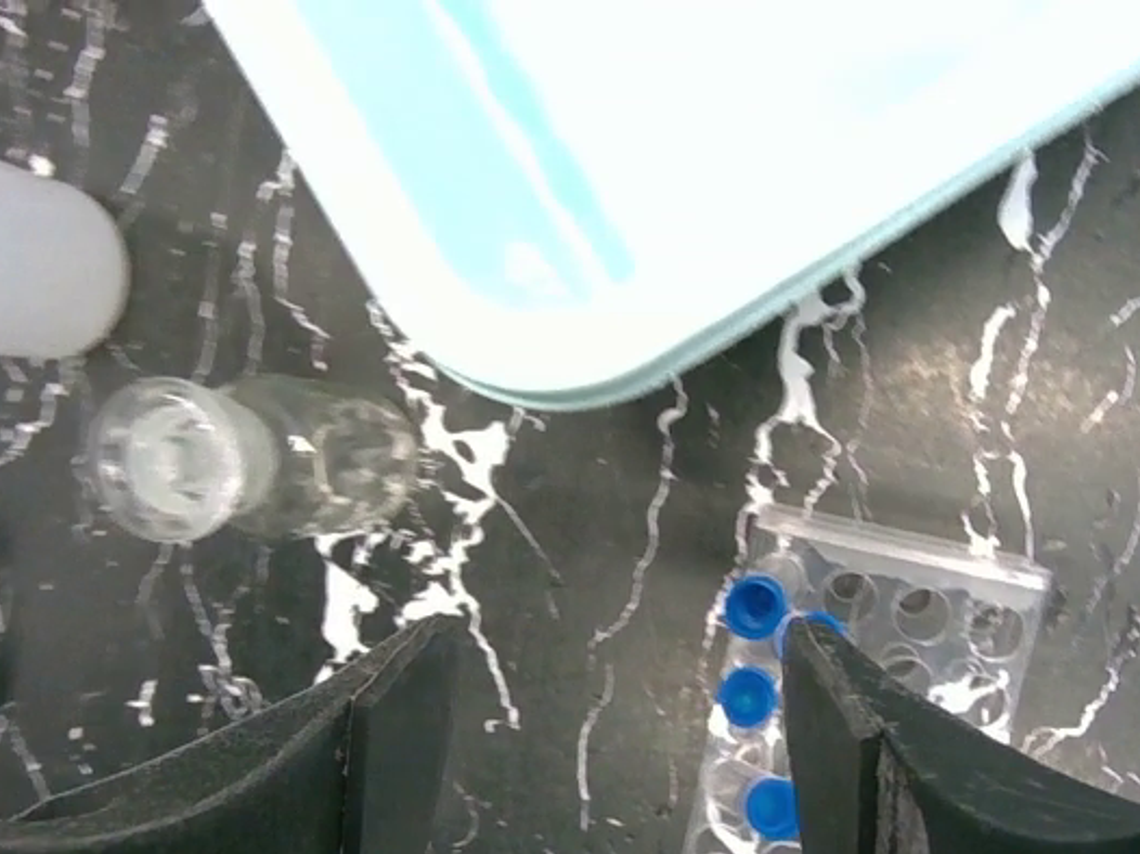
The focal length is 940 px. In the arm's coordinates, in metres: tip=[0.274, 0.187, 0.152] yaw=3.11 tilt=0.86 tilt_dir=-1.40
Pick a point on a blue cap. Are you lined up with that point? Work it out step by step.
Blue cap: at (746, 688)
Going straight down, the gripper lands at: (730, 570)
Offset right in the image ≈ 0.015 m
Offset up in the image ≈ -0.019 m
Image right, in the arm's axes = (cos(yaw), sin(yaw)) = (cos(3.11), sin(3.11)) = (-1.000, 0.032)
Image up, in the arm's axes = (-sin(yaw), cos(yaw)) = (-0.032, -1.000)
Move = offset right · image right + offset up · image up = 0.015 · (-1.000, 0.032) + (-0.019) · (-0.032, -1.000) = (-0.014, 0.019) m
Target = tip + move = (0.274, 0.187) + (-0.014, 0.019) = (0.260, 0.206) m
Distance to move = √((-0.014)² + 0.019²) = 0.024 m
Lined up (within 0.02 m)? 0.024 ≥ 0.02, so no
